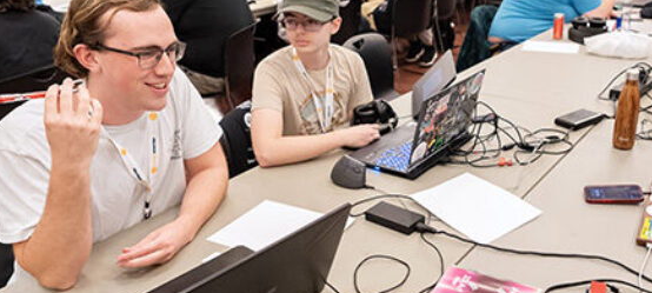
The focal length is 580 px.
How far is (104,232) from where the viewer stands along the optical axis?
1674 millimetres

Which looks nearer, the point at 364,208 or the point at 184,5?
the point at 364,208

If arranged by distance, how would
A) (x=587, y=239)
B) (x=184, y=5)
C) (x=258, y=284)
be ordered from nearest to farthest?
(x=258, y=284), (x=587, y=239), (x=184, y=5)

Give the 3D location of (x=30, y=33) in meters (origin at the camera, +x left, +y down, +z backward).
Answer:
(1.34, -0.55, -3.12)

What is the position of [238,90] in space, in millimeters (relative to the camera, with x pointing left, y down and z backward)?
(550, -391, -4156)

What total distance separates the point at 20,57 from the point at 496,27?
8.41 feet

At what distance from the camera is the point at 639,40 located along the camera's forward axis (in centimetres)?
278

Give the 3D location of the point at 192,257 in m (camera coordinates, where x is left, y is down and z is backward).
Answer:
(0.30, 0.26, -1.56)

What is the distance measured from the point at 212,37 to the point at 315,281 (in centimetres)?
290

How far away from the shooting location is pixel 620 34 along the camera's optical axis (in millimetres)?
2840

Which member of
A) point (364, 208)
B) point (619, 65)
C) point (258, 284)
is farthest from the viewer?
point (619, 65)

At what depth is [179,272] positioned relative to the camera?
150 centimetres

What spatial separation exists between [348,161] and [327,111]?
0.47 meters

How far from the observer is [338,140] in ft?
6.62

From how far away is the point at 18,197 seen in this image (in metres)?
1.48

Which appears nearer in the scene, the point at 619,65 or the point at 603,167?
the point at 603,167

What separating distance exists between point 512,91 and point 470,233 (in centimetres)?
120

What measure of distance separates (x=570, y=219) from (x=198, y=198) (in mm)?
1022

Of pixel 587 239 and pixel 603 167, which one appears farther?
pixel 603 167

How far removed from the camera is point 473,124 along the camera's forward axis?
216 centimetres

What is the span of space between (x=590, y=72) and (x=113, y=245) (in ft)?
7.09

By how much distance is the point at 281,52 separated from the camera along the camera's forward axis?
2215 mm

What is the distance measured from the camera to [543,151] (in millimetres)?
1925
